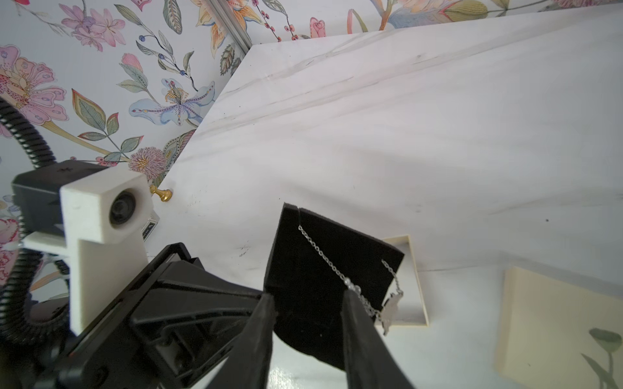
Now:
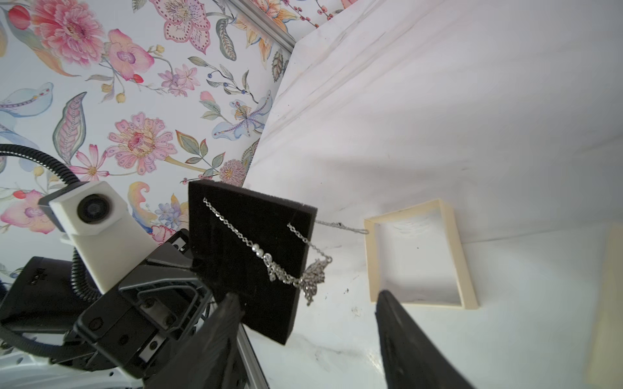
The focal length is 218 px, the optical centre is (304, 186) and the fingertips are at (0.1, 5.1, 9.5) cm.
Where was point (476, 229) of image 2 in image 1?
[426, 261]
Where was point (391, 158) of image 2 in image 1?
[356, 190]
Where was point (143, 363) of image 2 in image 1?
out of view
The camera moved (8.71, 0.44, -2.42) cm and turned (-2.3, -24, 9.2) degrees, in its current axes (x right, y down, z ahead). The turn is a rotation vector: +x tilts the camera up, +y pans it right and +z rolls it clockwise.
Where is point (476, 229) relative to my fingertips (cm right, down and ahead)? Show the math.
In image 1: (426, 261)
Lens distortion: small
With the camera's turn undone = (426, 261) rotated by (2.3, 24, -9.2) degrees = (610, 245)
Parallax in x = 610 - 476 = 134 px
Pixels from centre = 610 - 304 = 306 px
Depth = (focal length · move right - pixels from centre · move ahead) / parallax = (218 · 8.71 - 306 · (-2.42)) / 134 = (1898.78 - (-740.52)) / 134 = 2639.3 / 134 = 19.7 cm
Right of the camera ≈ 15.6 cm
Down from the camera ≈ 3.7 cm
From the fingertips = (right, down, depth) - fingertips = (15.6, 3.7, 19.7) - (0.1, 5.1, 9.5) = (15.5, -1.4, 10.2) cm
Is that point where the fingertips would close? no
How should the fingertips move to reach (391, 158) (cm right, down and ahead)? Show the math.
In image 1: (356, 190)
Lens distortion: small
With the camera's turn undone = (356, 190) rotated by (2.3, 24, -9.2) degrees = (470, 162)
Parallax in x = 470 - 391 = 79 px
Pixels from centre = 470 - 304 = 166 px
Depth = (focal length · move right - pixels from centre · move ahead) / parallax = (218 · 8.71 - 166 · (-2.42)) / 79 = (1898.78 - (-401.72)) / 79 = 2300.5 / 79 = 29.1 cm
Right of the camera ≈ 11.7 cm
Down from the camera ≈ -3.5 cm
From the fingertips = (right, down, depth) - fingertips = (11.7, -3.5, 29.1) - (0.1, 5.1, 9.5) = (11.6, -8.6, 19.6) cm
Is that point where the fingertips would close? no
